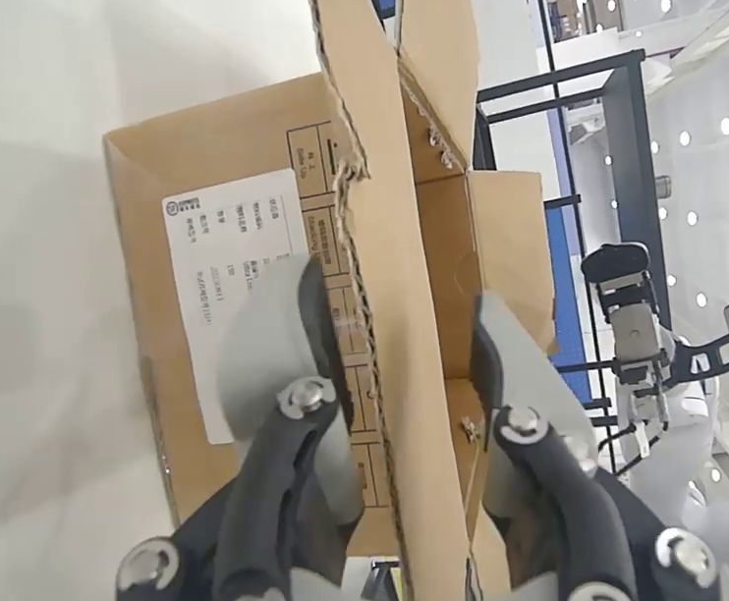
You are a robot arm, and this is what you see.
If I'm looking through this camera, how far away is point (x=292, y=195)? A rough figure will do.
224 mm.
camera distance: point (x=135, y=67) less than point (x=683, y=215)? (Y/N)
Y.
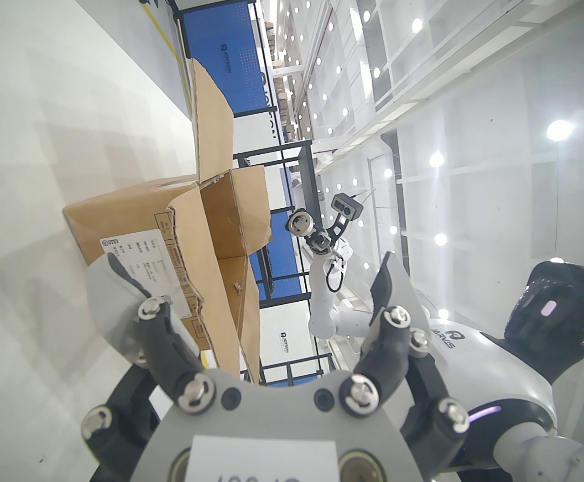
If I'm looking through this camera, how far away is point (x=76, y=109)? A rough figure will do.
267 mm.
camera distance: point (x=215, y=71) less than point (x=494, y=211)? (Y/N)
Y.
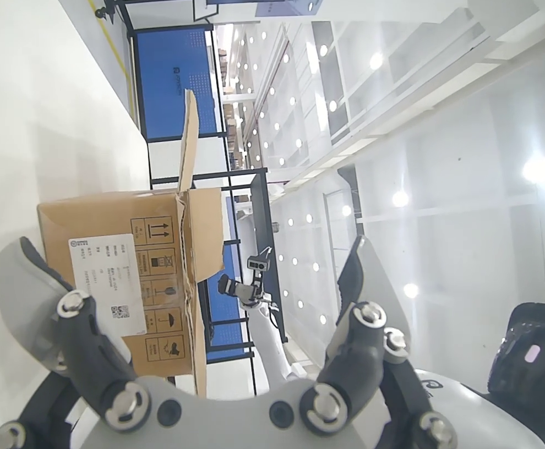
If I'm looking through this camera, how far away is point (x=112, y=82)? A rough figure will do.
2358 mm.
camera distance: point (x=321, y=189) less than point (x=147, y=335)? (Y/N)
N.
